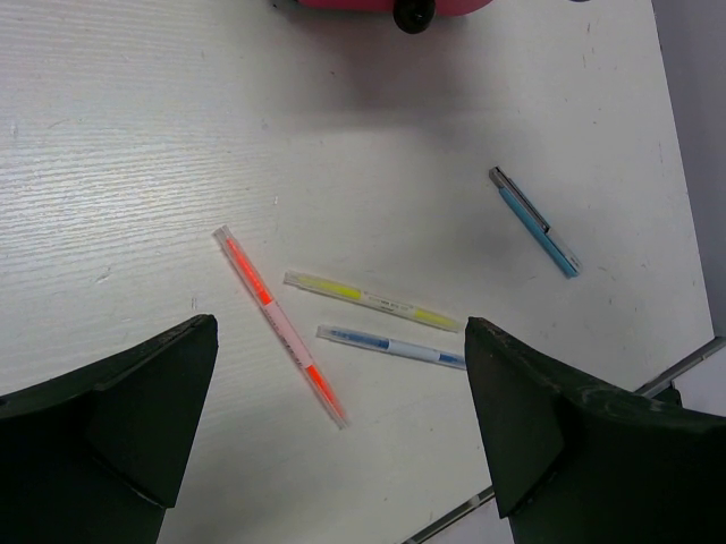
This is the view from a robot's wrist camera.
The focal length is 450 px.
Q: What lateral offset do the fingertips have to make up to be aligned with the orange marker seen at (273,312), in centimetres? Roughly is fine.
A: It comes to 5cm left.
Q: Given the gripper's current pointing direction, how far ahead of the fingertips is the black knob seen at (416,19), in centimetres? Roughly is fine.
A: 26cm along the approach axis.
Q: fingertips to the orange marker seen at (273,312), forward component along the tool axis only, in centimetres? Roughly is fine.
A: 8cm ahead.
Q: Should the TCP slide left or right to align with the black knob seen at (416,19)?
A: Easy: right.
